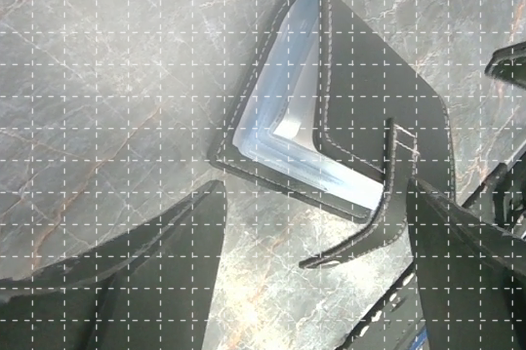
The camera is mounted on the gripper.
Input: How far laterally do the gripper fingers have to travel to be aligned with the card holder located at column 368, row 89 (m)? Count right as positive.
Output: 0.021
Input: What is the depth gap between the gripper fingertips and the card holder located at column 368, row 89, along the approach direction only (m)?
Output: 0.036
